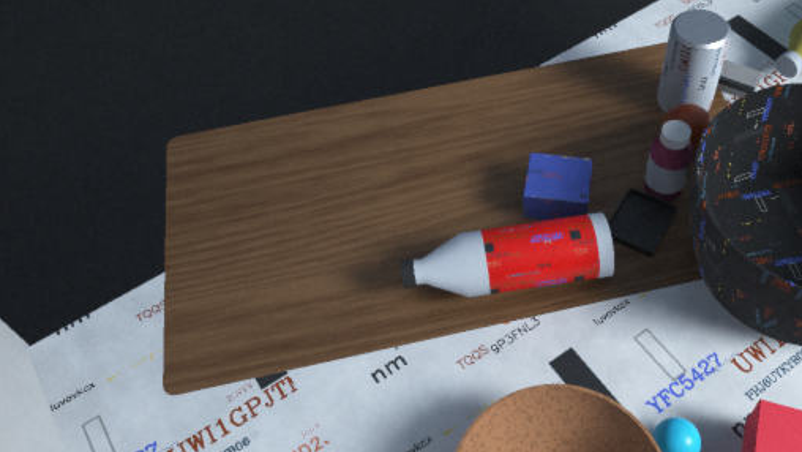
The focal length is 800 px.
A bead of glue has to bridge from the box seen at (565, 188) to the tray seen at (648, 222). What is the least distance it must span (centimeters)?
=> 2
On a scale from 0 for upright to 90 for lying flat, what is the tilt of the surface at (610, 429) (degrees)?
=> 42
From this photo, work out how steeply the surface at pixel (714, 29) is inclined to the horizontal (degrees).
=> 0
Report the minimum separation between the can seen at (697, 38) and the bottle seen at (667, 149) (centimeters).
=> 8
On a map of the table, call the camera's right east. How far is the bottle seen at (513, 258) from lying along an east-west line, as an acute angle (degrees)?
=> 5
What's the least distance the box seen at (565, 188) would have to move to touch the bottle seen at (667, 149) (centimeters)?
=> 6
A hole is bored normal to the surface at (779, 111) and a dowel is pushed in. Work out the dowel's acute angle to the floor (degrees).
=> 6
